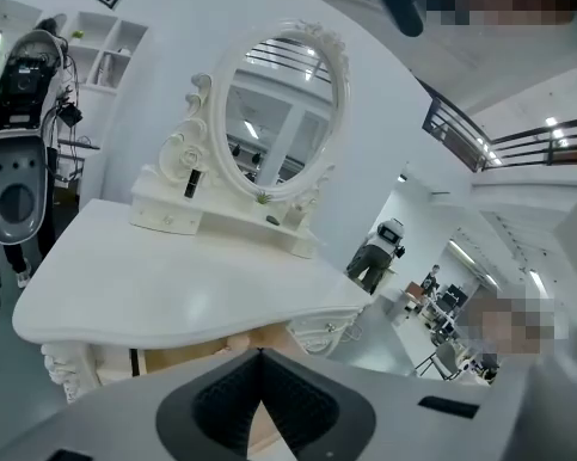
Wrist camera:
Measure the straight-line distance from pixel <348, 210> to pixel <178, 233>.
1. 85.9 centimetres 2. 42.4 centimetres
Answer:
1.
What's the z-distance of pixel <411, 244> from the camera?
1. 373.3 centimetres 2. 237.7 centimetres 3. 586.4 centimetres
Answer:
1.
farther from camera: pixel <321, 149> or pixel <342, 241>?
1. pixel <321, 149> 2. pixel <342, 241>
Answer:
2.
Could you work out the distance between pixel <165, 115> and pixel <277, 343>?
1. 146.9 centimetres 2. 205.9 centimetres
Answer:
1.
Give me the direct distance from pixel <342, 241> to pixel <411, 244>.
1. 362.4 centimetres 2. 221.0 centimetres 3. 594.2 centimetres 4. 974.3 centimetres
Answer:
1.
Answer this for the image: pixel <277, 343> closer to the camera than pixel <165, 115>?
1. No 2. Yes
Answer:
2.
